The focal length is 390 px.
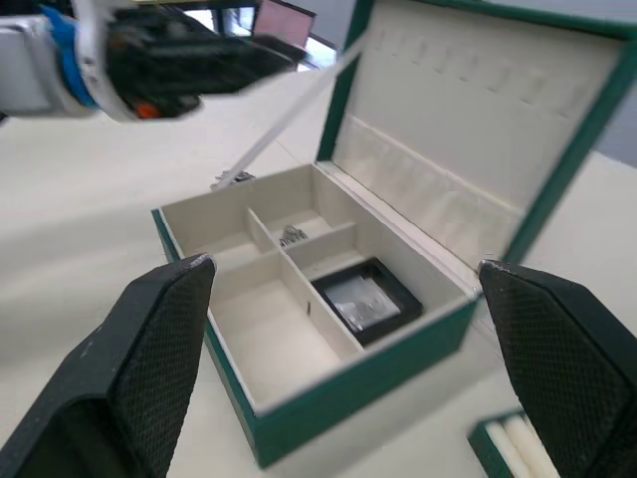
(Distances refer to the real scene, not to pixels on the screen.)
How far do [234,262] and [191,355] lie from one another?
0.924ft

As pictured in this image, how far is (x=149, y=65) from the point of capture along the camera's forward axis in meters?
0.21

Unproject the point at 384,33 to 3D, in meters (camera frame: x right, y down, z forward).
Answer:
(0.055, -0.171, 0.323)

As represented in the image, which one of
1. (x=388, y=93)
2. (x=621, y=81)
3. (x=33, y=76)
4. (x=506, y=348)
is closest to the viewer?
(x=506, y=348)

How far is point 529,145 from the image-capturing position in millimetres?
241

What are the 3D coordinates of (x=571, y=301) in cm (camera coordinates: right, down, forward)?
(4.7, 1.2, 7.2)

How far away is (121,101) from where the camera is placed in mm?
228

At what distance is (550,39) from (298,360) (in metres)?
0.26

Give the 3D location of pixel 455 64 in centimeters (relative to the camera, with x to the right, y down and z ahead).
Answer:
(9.6, -12.3, 27.4)

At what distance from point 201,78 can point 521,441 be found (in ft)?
0.94

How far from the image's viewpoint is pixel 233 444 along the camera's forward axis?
0.816ft

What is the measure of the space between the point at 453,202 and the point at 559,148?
8.4 centimetres

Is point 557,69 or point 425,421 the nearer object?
point 557,69

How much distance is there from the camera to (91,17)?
209mm

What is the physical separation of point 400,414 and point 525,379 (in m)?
0.21

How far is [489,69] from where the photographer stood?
0.25 m

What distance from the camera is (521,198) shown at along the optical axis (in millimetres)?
253

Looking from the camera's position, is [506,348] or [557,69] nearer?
[506,348]

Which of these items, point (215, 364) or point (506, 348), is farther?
point (215, 364)

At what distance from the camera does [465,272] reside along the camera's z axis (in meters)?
0.28

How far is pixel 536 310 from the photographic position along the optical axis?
0.257 feet

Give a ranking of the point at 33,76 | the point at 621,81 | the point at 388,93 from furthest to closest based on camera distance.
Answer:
1. the point at 388,93
2. the point at 33,76
3. the point at 621,81

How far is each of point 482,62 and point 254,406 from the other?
0.838 ft
